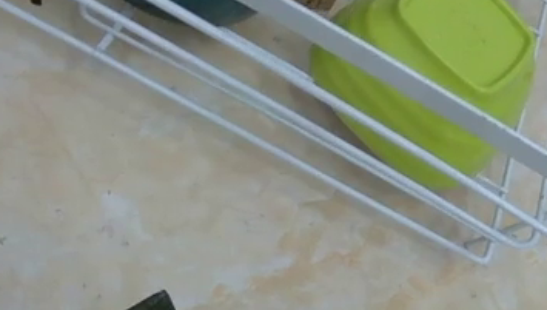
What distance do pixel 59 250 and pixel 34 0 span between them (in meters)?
0.119

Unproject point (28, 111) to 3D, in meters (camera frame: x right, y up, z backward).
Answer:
(-0.099, 0.017, -0.293)

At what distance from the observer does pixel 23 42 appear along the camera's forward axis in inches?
12.16

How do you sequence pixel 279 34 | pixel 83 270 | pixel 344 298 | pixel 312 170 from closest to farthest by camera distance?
1. pixel 83 270
2. pixel 344 298
3. pixel 312 170
4. pixel 279 34

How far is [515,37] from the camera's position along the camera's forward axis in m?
0.302

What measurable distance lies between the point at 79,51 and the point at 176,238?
0.096m

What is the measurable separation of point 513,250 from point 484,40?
11.2 centimetres

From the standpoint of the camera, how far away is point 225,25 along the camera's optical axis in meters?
0.317

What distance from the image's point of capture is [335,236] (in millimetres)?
305

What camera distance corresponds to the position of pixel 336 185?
0.314m

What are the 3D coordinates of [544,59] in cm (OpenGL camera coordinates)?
(17.3, 6.2, -41.3)

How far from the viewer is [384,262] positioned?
1.004ft

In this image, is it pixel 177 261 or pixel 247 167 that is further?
pixel 247 167

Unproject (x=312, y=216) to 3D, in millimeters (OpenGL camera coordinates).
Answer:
(18, -29, -307)

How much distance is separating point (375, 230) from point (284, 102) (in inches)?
3.04

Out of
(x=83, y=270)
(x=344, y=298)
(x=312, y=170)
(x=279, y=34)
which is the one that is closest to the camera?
(x=83, y=270)

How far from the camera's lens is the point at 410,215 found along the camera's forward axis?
32.4 centimetres

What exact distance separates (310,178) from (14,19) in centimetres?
14.5

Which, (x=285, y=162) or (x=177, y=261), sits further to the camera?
(x=285, y=162)

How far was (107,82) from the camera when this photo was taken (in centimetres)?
31.1

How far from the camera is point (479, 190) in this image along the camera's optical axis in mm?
256

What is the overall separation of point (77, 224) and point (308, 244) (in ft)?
0.317
